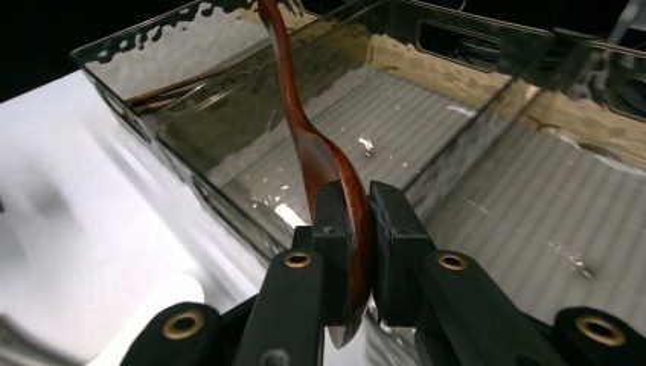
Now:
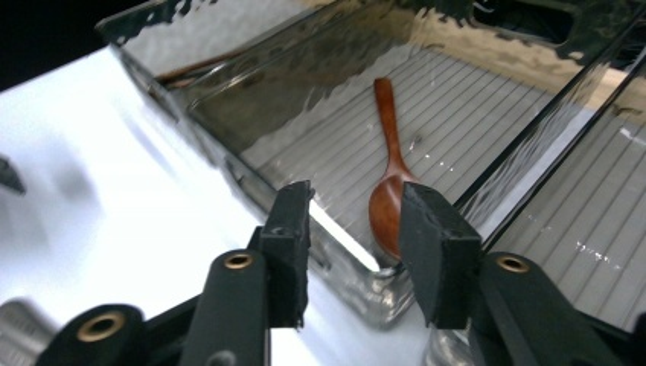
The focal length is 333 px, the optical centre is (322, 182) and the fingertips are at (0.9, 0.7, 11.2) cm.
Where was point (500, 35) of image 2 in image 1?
[444, 60]
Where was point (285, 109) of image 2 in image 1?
[250, 129]
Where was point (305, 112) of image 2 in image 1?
[269, 131]
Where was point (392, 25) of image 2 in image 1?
[349, 50]
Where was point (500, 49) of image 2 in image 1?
[445, 71]
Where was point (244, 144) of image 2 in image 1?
[211, 162]
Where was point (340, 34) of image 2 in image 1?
[299, 60]
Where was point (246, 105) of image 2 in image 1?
[212, 127]
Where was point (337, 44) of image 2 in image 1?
[297, 70]
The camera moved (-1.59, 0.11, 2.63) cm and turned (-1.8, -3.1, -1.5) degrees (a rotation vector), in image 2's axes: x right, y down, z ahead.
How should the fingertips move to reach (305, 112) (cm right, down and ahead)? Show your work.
In image 1: (269, 131)
Lens distortion: small
Corrected for the turn = (269, 131) rotated by (1.8, 3.1, 1.5) degrees = (289, 119)
Shift in x = 289 - 305 = -16 px
Pixels from centre = 289 - 322 = -33 px
Depth = (focal length * move right - pixels from centre * move ahead) / shift = (333 * (-1.59) - (-33) * 2.63) / (-16) = (-529.47 - (-86.79)) / (-16) = -442.68 / (-16) = 27.7 cm
Right of the camera = (x - centre x) * depth / focal length = (305 - 322) * 27.7 / 333 = -1.4 cm
Down from the camera = (y - centre y) * depth / focal length = (112 - 182) * 27.7 / 333 = -5.8 cm
From the fingertips = (right, down, depth) - fingertips = (-1.4, -5.8, 27.7) - (0.9, 0.7, 11.2) = (-2.3, -6.5, 16.5) cm
Between the fingers? no
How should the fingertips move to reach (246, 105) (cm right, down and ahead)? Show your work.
In image 1: (212, 127)
Lens distortion: small
Corrected for the turn = (212, 127) rotated by (1.8, 3.1, 1.5) degrees = (233, 115)
Shift in x = 233 - 246 = -13 px
Pixels from centre = 233 - 322 = -89 px
Depth = (focal length * move right - pixels from centre * move ahead) / shift = (333 * (-1.59) - (-89) * 2.63) / (-13) = (-529.47 - (-234.07)) / (-13) = -295.4 / (-13) = 22.7 cm
Right of the camera = (x - centre x) * depth / focal length = (246 - 322) * 22.7 / 333 = -5.2 cm
Down from the camera = (y - centre y) * depth / focal length = (105 - 182) * 22.7 / 333 = -5.2 cm
From the fingertips = (right, down, depth) - fingertips = (-5.2, -5.2, 22.7) - (0.9, 0.7, 11.2) = (-6.1, -5.9, 11.5) cm
Between the fingers? no
